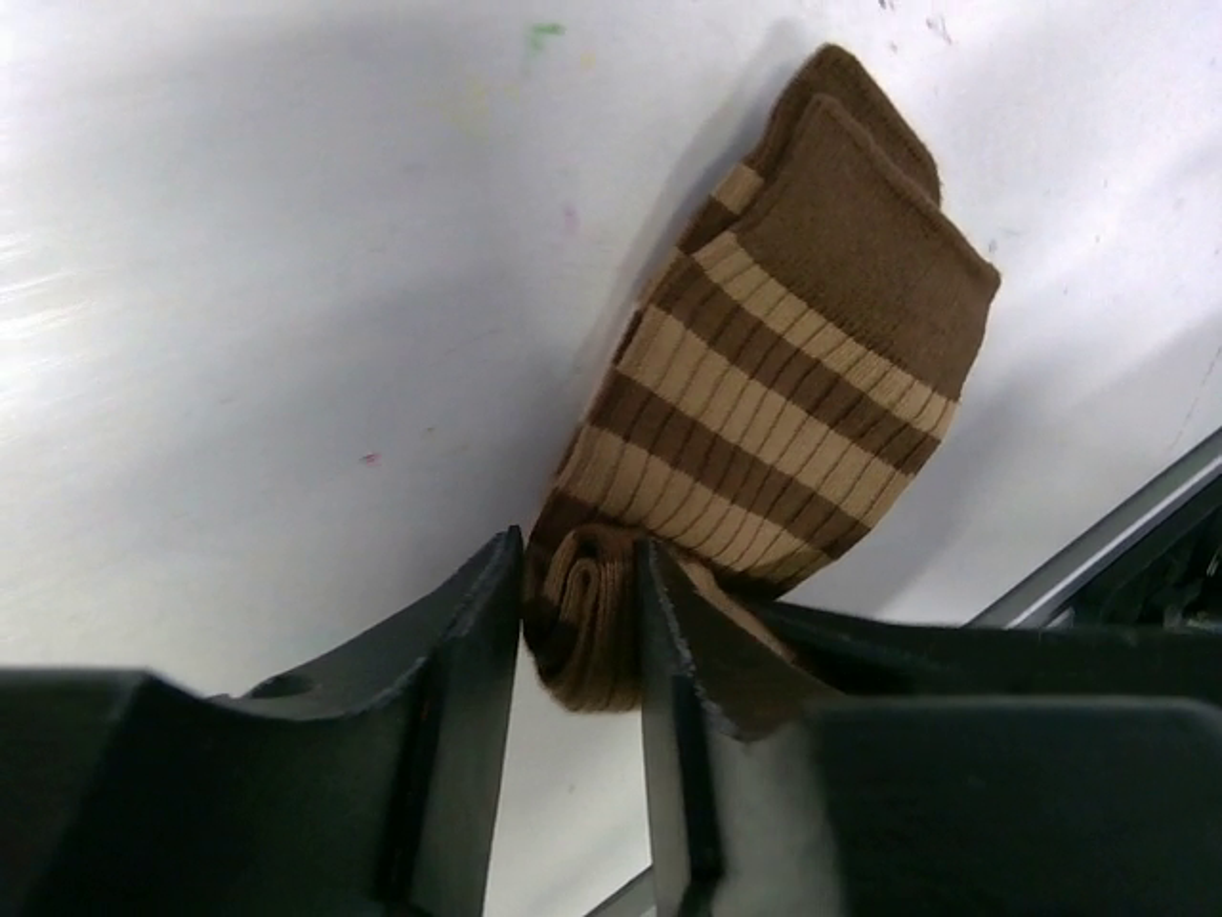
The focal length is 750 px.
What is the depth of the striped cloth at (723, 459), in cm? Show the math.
Physical span ≈ 13.3 cm
Opposite edges: (555, 695), (933, 167)
Span in pixels = √((933 − 555)² + (695 − 167)²) = 649 px
Depth = focal length × physical span ÷ span in pixels = 750 × 13.3 ÷ 649 = 15.4 cm
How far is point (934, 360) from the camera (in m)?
0.159
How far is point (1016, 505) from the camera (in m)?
0.263
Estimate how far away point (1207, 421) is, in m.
0.322
